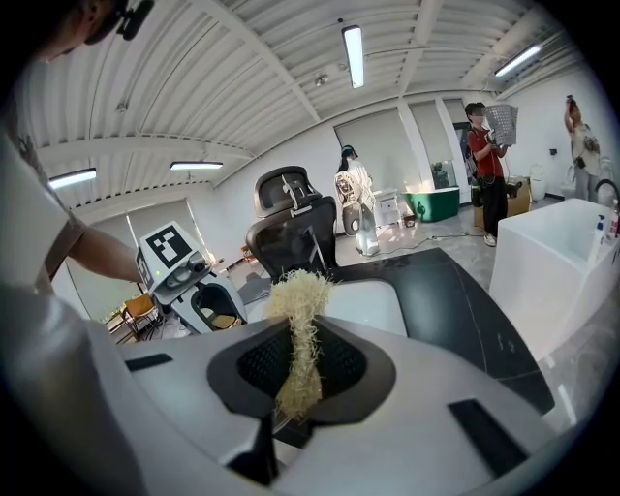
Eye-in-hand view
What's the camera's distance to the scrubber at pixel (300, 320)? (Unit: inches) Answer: The scrubber at pixel (300, 320) sits about 3.5 in away.
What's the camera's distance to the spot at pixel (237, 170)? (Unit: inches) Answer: The spot at pixel (237, 170) sits about 147.7 in away.
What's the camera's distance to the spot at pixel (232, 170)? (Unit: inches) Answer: The spot at pixel (232, 170) sits about 149.5 in away.
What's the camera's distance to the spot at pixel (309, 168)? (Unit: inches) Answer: The spot at pixel (309, 168) sits about 127.9 in away.
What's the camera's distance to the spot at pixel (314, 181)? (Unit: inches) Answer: The spot at pixel (314, 181) sits about 131.3 in away.
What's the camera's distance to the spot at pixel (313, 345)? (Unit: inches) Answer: The spot at pixel (313, 345) sits about 3.4 in away.
